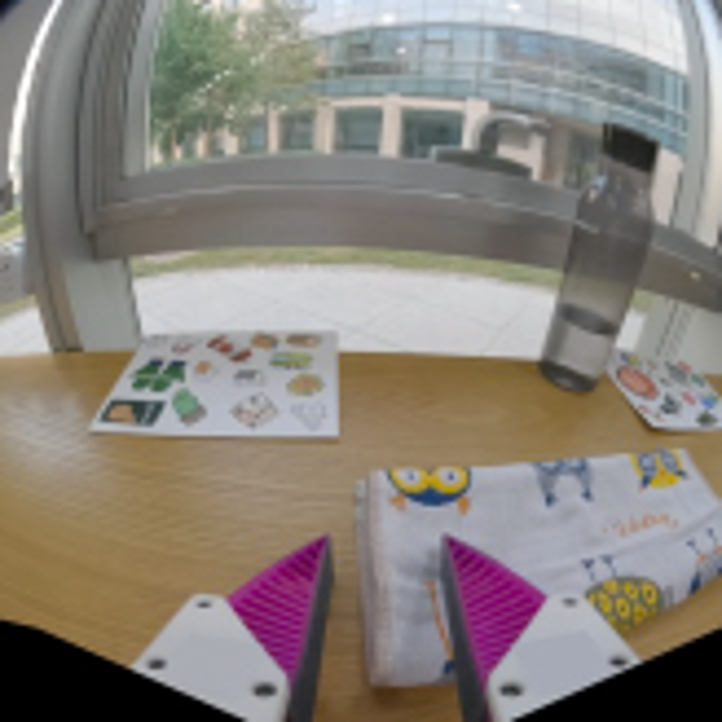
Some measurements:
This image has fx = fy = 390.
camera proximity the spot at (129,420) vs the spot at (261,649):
The spot at (261,649)
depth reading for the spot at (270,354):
0.36m
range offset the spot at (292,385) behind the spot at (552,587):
0.16m
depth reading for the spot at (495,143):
0.36m
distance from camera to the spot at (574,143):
0.35m
